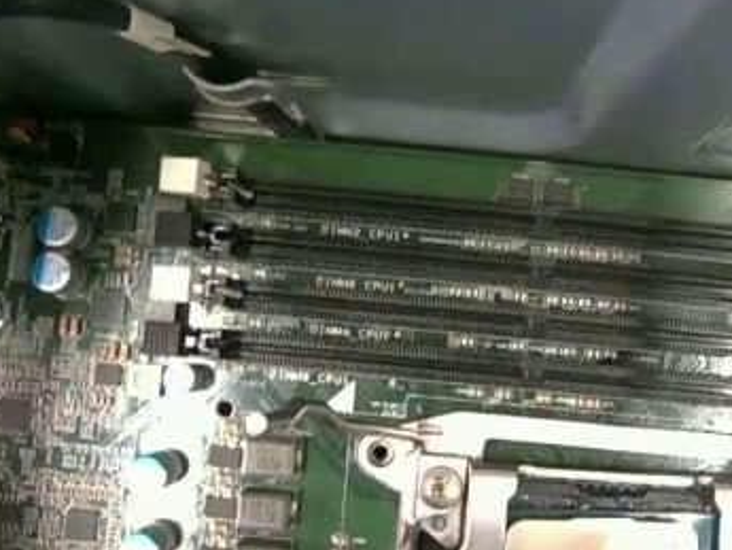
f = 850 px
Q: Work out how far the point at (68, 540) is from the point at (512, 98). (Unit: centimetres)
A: 12.3
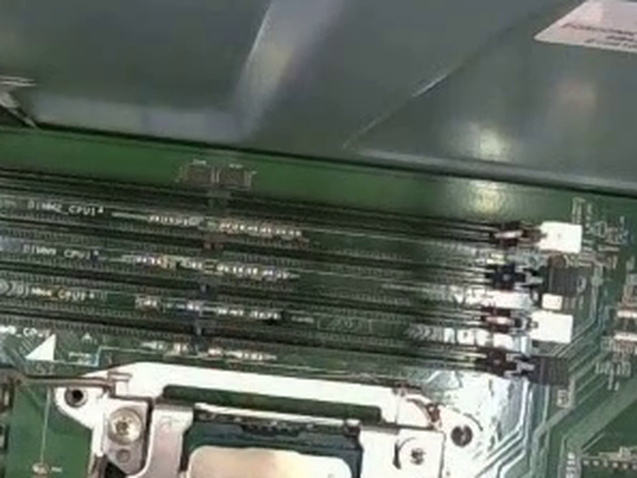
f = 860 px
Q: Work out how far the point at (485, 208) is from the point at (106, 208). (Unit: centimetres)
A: 9.2
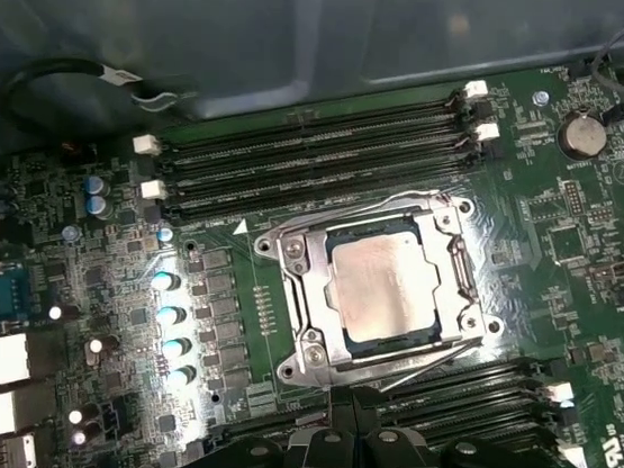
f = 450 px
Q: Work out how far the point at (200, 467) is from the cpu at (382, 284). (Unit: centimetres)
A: 11.4
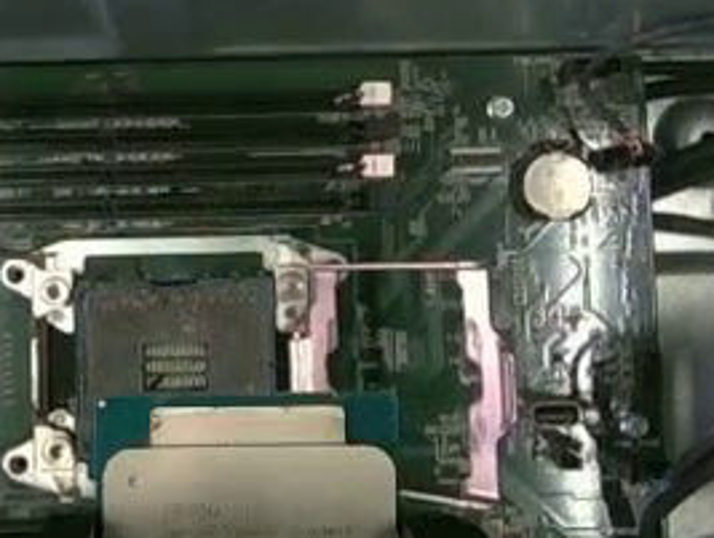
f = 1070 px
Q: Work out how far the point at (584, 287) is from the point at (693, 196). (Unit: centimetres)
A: 5.2
